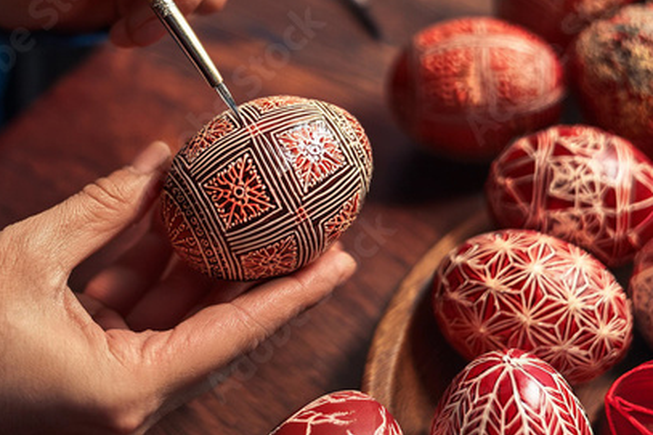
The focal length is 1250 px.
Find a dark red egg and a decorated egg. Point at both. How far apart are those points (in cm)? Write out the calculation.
Dark red egg: pixel (533, 302), depth ≈ 32.7 cm
Decorated egg: pixel (267, 188), depth ≈ 32.5 cm
Difference across the image ≈ 7.6 cm
Depth difference = 32.7 − 32.5 = 0.2 cm
Distance = √(difference across the image² + depth difference²) = √(7.6² + 0.2²) = 7.6 cm
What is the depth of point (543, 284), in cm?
32.8
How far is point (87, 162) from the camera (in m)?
0.407
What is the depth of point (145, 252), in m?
0.364
